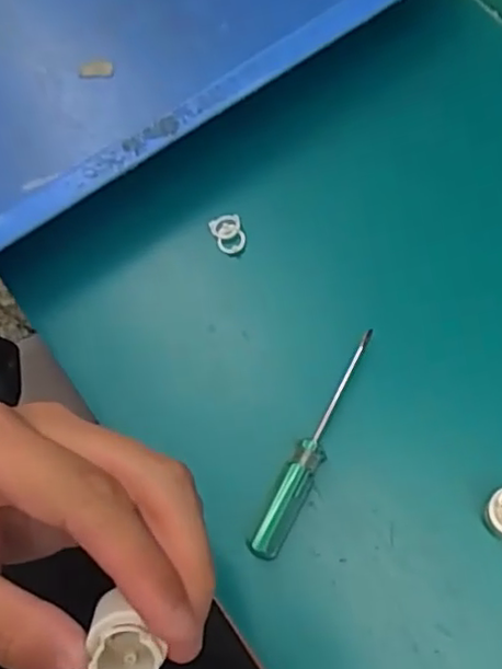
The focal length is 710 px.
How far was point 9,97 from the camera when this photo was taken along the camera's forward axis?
640mm

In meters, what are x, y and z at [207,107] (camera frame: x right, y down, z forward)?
(-0.021, -0.112, 0.370)

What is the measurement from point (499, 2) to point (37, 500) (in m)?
0.381

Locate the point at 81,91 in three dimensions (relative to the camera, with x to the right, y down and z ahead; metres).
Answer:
(-0.146, -0.208, 0.643)

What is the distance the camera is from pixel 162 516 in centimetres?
19.2

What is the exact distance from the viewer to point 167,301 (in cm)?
44.1

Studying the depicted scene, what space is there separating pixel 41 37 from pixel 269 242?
31.8 centimetres

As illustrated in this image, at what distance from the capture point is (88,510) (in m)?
0.179

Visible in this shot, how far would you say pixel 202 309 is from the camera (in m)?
0.443

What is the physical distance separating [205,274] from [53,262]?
89 mm

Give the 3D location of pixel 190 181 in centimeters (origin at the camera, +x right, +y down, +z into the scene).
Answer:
(-3.5, -8.7, 42.3)

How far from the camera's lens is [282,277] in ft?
1.451

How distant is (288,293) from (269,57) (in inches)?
5.31

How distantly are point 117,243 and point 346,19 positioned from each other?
0.172 metres

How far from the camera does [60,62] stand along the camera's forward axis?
2.060ft

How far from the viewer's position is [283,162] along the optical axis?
1.390ft

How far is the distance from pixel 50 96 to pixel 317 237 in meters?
0.333

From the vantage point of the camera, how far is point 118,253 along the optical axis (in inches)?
16.78
